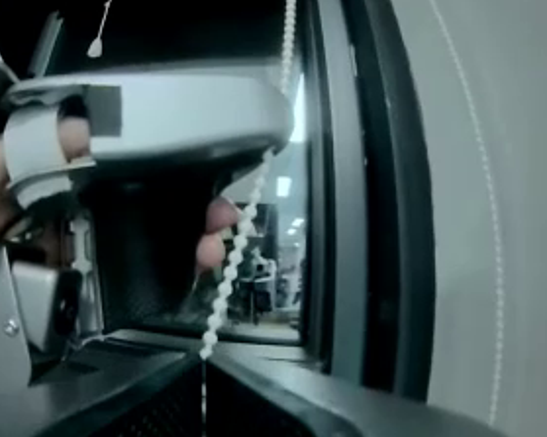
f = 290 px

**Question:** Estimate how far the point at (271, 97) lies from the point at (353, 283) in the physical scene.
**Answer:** Measured in 3D, the distance from the point at (353, 283) to the point at (271, 97) is 0.213 metres.

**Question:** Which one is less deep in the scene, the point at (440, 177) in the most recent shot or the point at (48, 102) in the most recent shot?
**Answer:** In the comparison between the point at (440, 177) in the most recent shot and the point at (48, 102) in the most recent shot, the closer to the camera is the point at (48, 102) in the most recent shot.

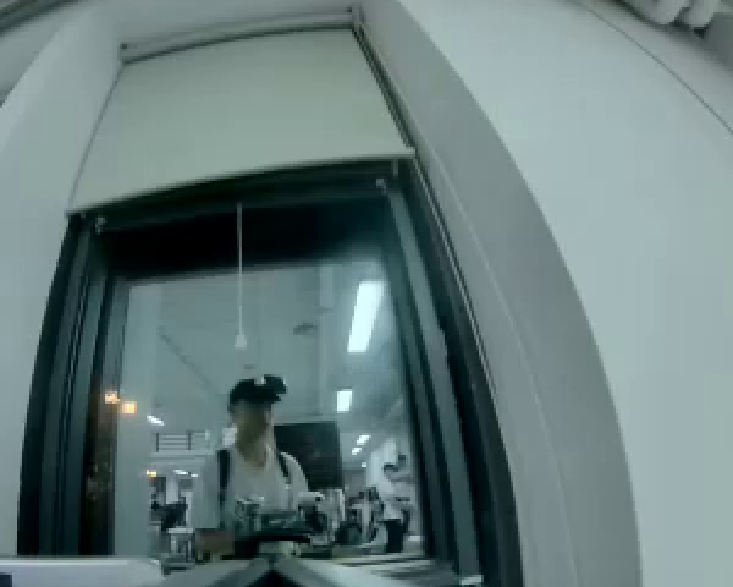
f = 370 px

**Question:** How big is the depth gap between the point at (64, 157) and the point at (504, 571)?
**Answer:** The distance from the camera to the point at (64, 157) exceeds that to the point at (504, 571) by 0.227 metres.

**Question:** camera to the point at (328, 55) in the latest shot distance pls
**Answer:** Relative to the camera, the point at (328, 55) in the latest shot sits at a depth of 0.996 metres.

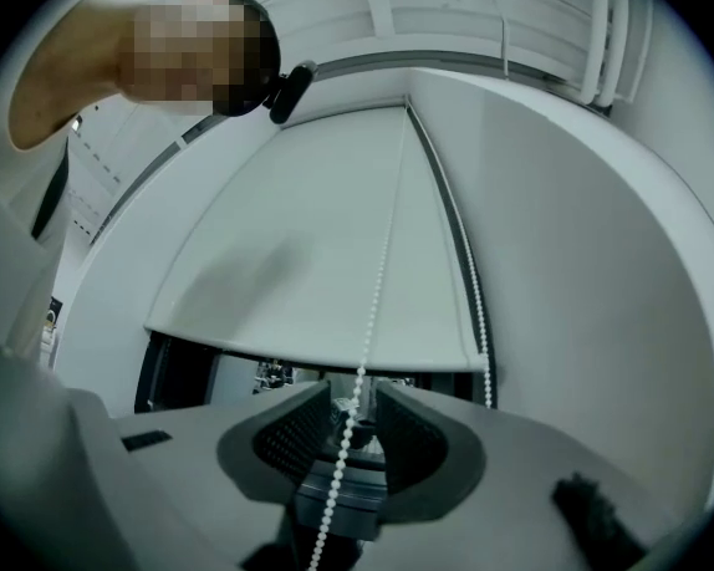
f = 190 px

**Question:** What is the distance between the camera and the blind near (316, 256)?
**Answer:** Seen from the camera, the blind near (316, 256) lies at a depth of 0.309 metres.

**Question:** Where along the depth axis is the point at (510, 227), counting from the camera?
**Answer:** The point at (510, 227) appears at a camera distance of 0.175 metres.

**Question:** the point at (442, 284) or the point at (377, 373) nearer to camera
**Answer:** Measured from the camera, the closer of the point at (442, 284) and the point at (377, 373) is the point at (377, 373).

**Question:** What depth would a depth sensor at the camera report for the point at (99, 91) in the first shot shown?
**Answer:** The point at (99, 91) in the first shot shown lies at roughly 0.093 metres from the camera.

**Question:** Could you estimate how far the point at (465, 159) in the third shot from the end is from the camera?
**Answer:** The depth of the point at (465, 159) in the third shot from the end is 0.211 metres.

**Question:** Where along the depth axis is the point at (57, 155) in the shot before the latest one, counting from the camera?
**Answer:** Seen from the camera, the point at (57, 155) in the shot before the latest one lies at a depth of 0.615 metres.

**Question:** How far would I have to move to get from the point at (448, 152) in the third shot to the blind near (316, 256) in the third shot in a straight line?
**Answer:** The point at (448, 152) in the third shot and the blind near (316, 256) in the third shot are 0.385 metres apart.

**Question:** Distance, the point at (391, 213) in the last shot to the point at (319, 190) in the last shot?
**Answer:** A string stretched from the point at (391, 213) in the last shot to the point at (319, 190) in the last shot would measure 0.197 metres.

